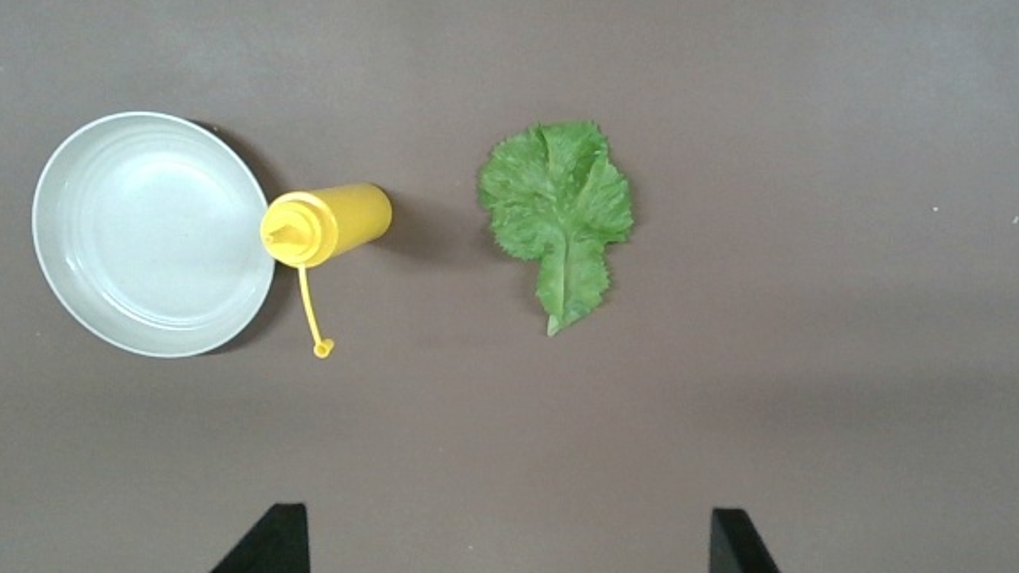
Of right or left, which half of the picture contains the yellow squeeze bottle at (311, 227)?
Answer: left
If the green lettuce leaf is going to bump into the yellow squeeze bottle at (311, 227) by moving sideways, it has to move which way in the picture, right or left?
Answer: left
